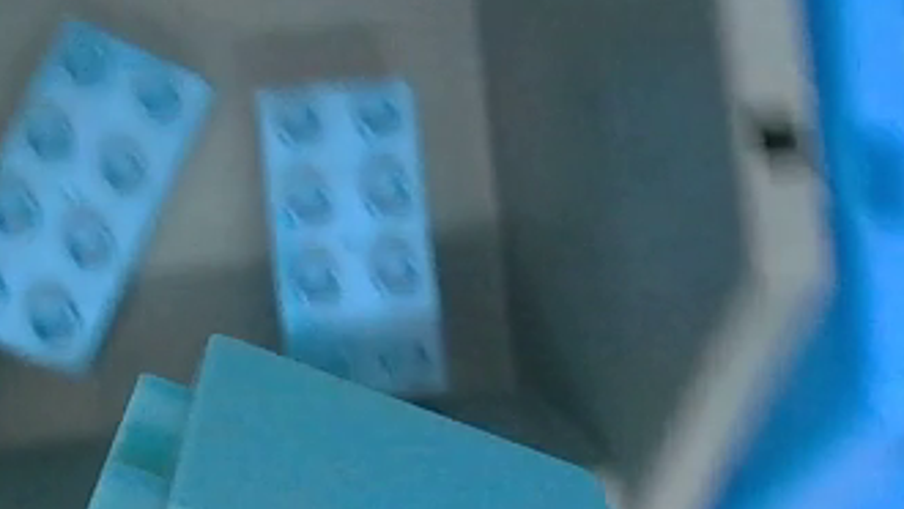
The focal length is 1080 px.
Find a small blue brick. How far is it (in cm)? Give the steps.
Location: (94, 149)
Edges: (2, 347), (140, 49)
Span in the image = sqrt((140 - 2)**2 + (347 - 49)**2) = 328 px
True span ~ 6.4 cm
Distance = focal length * true span / span in the image = 1080 * 6.4 / 328 = 21.1 cm
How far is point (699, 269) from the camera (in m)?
0.145
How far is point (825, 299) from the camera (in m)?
0.144
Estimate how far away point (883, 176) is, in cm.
13.8
